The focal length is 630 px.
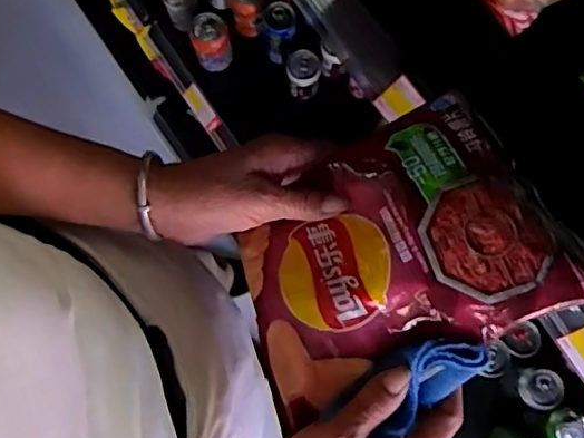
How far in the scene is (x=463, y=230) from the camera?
376mm

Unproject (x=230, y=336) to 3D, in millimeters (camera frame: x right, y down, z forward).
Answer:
(-47, 89, 479)

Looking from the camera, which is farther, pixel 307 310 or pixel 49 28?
pixel 49 28

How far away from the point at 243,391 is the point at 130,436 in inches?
5.32

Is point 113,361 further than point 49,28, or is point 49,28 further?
point 49,28

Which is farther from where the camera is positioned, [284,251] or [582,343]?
[582,343]

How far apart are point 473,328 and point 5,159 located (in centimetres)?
30.0

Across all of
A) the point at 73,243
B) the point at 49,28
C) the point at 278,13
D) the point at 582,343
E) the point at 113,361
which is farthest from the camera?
the point at 49,28

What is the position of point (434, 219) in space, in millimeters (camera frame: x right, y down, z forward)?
(86, 0, 381)

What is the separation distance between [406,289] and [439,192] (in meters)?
0.06

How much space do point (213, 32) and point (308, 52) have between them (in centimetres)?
15.6

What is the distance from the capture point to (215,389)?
17.51 inches

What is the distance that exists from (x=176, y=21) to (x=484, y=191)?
83.8 centimetres

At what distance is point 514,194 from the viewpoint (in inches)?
14.94

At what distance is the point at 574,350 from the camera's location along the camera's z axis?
1.680 ft

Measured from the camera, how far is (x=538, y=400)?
930mm

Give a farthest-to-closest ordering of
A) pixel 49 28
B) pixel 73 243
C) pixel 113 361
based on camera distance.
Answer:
pixel 49 28 > pixel 73 243 > pixel 113 361

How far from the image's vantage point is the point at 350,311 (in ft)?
1.27

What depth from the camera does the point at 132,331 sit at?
382mm

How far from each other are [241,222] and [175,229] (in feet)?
0.14

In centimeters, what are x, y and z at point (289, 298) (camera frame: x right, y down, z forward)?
(-0.2, 5.1, 40.4)

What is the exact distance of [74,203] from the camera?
1.307ft

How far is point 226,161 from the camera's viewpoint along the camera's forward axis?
400 mm
